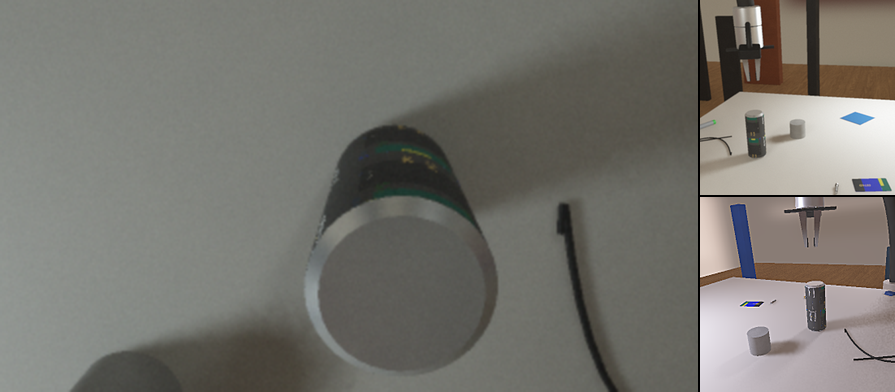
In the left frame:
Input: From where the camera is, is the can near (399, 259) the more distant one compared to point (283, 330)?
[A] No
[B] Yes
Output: [A] No
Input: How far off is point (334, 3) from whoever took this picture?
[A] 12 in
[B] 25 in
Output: [A] 12 in
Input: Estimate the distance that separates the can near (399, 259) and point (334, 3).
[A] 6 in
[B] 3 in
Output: [A] 6 in
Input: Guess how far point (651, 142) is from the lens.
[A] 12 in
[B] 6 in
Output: [A] 12 in
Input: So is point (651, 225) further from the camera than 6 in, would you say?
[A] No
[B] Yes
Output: [B] Yes
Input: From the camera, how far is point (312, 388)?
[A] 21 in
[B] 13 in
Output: [B] 13 in
